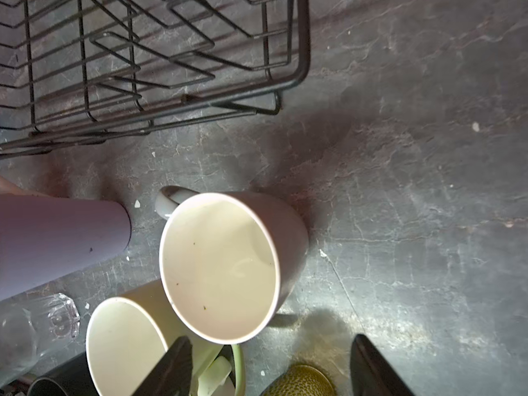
Prompt: To list the grey mug seen at (x=219, y=266) ahead of the lilac tumbler seen at (x=49, y=233) when naming things across the image from one edge to the other, which edge, left or right, do you begin at?
Response: right

Prompt: If the lilac tumbler seen at (x=49, y=233) stays put and the grey mug seen at (x=219, y=266) is nudged sideways toward it, is the grey mug seen at (x=219, y=266) nudged left or right?
Response: left

